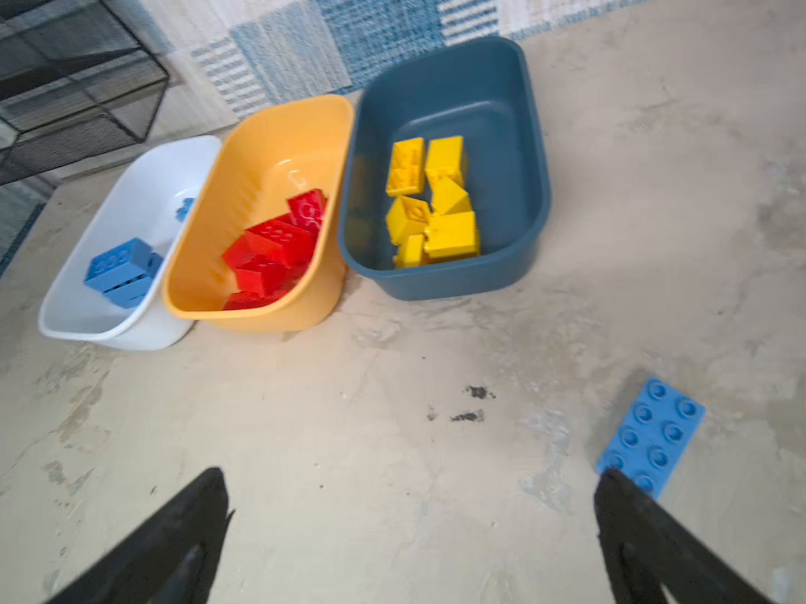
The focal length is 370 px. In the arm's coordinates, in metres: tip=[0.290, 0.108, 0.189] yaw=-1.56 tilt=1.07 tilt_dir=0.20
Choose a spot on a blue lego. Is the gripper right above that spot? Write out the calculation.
Blue lego: at (658, 427)
Where the gripper would land: (497, 525)
Gap right in the picture ~ 0.100 m
Gap up in the picture ~ 0.044 m
Picture right, in the arm's axes = (cos(yaw), sin(yaw)) = (cos(-1.56), sin(-1.56)) = (0.011, -1.000)
Picture up, in the arm's axes = (-sin(yaw), cos(yaw)) = (1.000, 0.011)
Move = gap right * picture right + gap up * picture up = 0.100 * (0.011, -1.000) + 0.044 * (1.000, 0.011) = (0.045, -0.100) m
Target = tip + move = (0.290, 0.108) + (0.045, -0.100) = (0.335, 0.008) m
Length of the move = sqrt(0.045**2 + (-0.100)**2) = 0.110 m
Lined up (within 0.02 m)? 0.110 >= 0.02, so no
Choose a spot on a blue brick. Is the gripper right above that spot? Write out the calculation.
Blue brick: at (125, 261)
Where the gripper would land: (497, 525)
Gap right in the picture ~ -0.335 m
Gap up in the picture ~ 0.218 m
Picture right, in the arm's axes = (cos(yaw), sin(yaw)) = (cos(-1.56), sin(-1.56)) = (0.011, -1.000)
Picture up, in the arm's axes = (-sin(yaw), cos(yaw)) = (1.000, 0.011)
Move = gap right * picture right + gap up * picture up = -0.335 * (0.011, -1.000) + 0.218 * (1.000, 0.011) = (0.214, 0.337) m
Target = tip + move = (0.290, 0.108) + (0.214, 0.337) = (0.504, 0.445) m
Length of the move = sqrt(0.214**2 + 0.337**2) = 0.399 m
Lined up (within 0.02 m)? 0.399 >= 0.02, so no
